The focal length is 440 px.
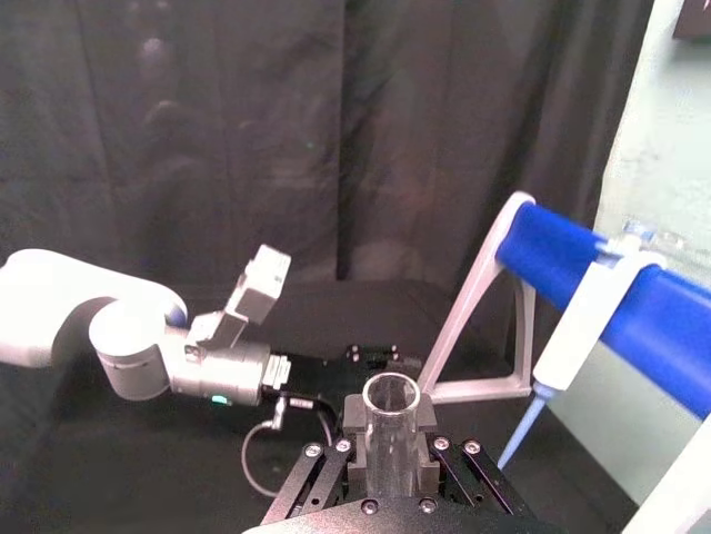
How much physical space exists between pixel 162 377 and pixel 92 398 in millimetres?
184

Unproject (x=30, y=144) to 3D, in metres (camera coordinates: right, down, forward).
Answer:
(-0.499, -0.190, 0.666)

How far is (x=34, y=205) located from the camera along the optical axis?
27.78 inches

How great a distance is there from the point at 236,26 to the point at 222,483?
1.990 ft

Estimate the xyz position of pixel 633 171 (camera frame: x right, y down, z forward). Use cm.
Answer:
(48.7, -16.8, 75.7)

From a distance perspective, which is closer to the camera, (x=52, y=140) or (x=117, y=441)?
(x=117, y=441)

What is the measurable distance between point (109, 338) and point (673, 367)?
420 mm

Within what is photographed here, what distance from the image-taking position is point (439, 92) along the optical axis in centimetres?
74.0

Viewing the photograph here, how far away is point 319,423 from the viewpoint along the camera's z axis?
51.0 centimetres

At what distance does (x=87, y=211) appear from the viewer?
722mm

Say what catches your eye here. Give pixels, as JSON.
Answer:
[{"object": "tube", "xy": [392, 404]}]

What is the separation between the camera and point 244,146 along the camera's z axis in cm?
71.1

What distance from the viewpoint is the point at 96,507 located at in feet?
1.28

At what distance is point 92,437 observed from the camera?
0.46m

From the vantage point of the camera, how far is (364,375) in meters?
0.42

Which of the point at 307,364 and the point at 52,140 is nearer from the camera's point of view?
the point at 307,364

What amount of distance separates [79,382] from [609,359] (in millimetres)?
872

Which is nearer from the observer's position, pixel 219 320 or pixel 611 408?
pixel 219 320
